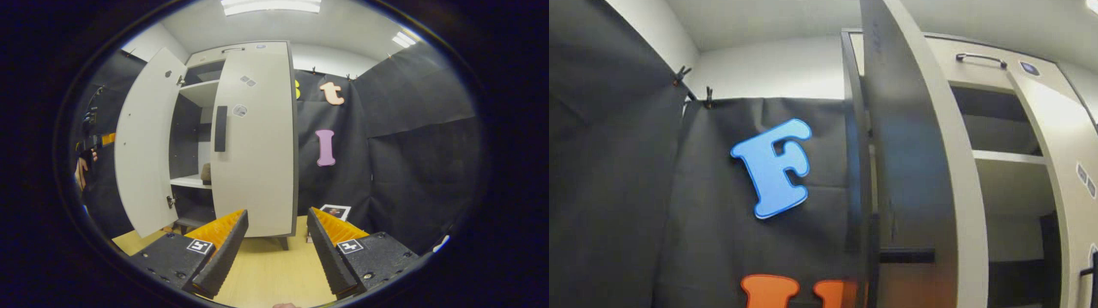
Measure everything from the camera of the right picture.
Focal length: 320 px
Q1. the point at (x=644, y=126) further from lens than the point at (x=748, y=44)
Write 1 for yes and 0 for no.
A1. 0

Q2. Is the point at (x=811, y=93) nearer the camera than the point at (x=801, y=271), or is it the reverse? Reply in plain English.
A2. Measured from the camera, the closer of the point at (x=811, y=93) and the point at (x=801, y=271) is the point at (x=801, y=271).

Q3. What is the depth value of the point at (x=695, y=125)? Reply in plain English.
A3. Measured from the camera, the point at (x=695, y=125) is 1.128 meters away.

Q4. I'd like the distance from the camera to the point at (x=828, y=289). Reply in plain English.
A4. The z-distance from the camera to the point at (x=828, y=289) is 0.848 meters.

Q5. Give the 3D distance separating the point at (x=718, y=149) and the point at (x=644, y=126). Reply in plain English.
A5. Between the point at (x=718, y=149) and the point at (x=644, y=126), the distance is 0.323 meters.

